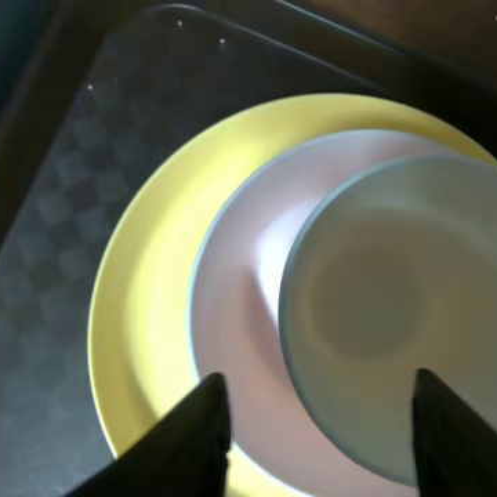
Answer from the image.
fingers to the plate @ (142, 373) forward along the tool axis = 66 millimeters
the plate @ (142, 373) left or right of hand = left
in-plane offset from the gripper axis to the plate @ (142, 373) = left 66 millimeters, down 46 millimeters
